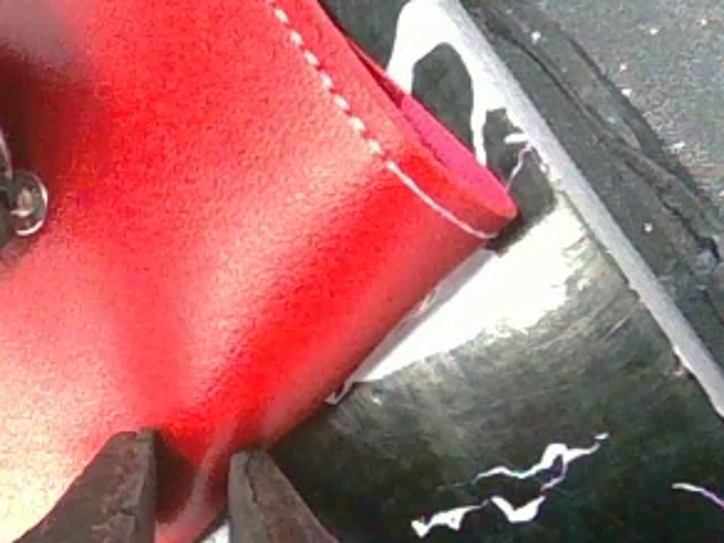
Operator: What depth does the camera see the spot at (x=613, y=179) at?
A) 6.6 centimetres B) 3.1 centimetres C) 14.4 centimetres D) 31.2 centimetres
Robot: C
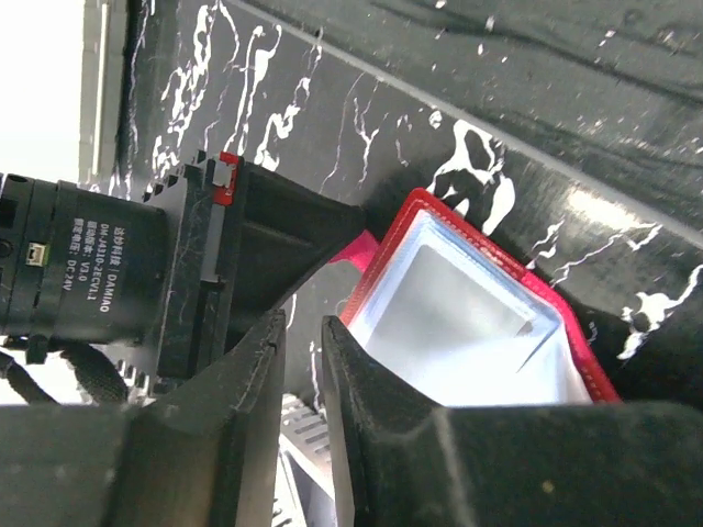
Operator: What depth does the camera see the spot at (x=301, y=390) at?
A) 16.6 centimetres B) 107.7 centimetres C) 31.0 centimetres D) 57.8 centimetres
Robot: C
